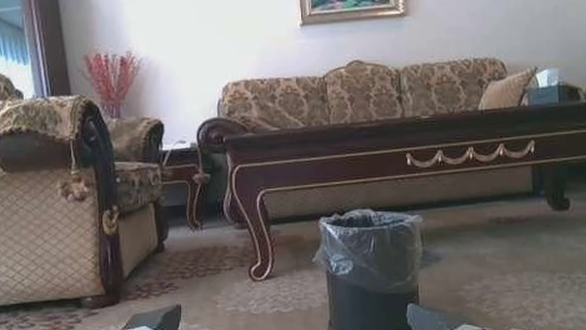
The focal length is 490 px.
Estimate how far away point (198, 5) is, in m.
3.658
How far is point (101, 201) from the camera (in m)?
1.571
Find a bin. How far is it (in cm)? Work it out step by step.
Location: (369, 276)
Endpoints: (326, 276), (417, 276)
Span in pixels = 417 - 326 = 91 px
Actual span ~ 20.3 cm
Depth = focal length * actual span / span in pixels = 490 * 20.3 / 91 = 109.3 cm
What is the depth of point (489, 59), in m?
3.486
